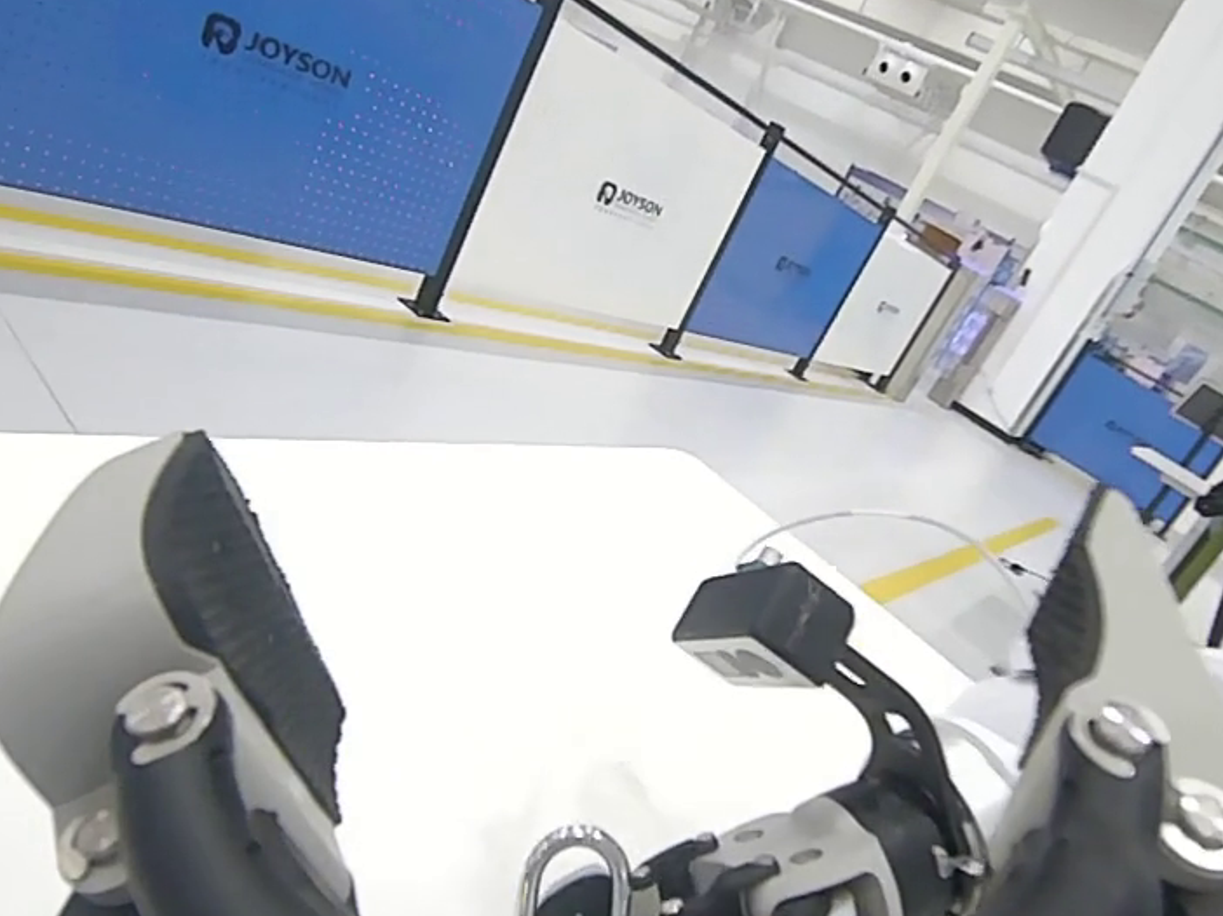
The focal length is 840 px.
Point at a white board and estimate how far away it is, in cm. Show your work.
Position in the image: (617, 188)
Endpoints: (568, 309), (662, 80)
Apparent size = sqrt((662 - 568)^2 + (309 - 80)^2) = 248 px
True size: about 92.3 cm
Distance = focal length * true size / apparent size = 840 * 92.3 / 248 = 312.6 cm
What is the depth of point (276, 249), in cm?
234.6
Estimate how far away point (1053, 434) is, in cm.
588.1
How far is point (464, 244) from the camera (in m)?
2.790
